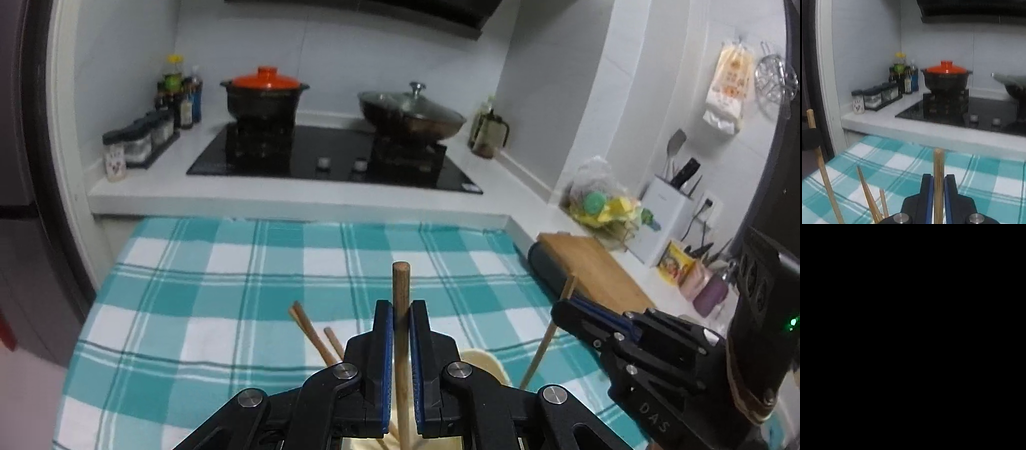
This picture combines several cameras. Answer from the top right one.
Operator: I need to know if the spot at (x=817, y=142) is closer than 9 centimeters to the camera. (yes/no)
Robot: no
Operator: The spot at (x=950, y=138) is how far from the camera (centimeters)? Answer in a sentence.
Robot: Seen from the camera, the spot at (x=950, y=138) lies at a depth of 64.5 centimeters.
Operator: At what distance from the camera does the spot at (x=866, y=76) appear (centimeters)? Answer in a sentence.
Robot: The range from the camera to the spot at (x=866, y=76) is 100.6 centimeters.
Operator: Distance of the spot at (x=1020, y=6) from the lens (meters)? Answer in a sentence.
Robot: The spot at (x=1020, y=6) appears at a camera distance of 0.742 meters.
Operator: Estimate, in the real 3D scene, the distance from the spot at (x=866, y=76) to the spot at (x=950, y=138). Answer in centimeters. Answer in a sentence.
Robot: The spot at (x=866, y=76) and the spot at (x=950, y=138) sit about 58.9 centimeters from each other.
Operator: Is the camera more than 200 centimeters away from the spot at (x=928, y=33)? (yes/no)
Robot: no
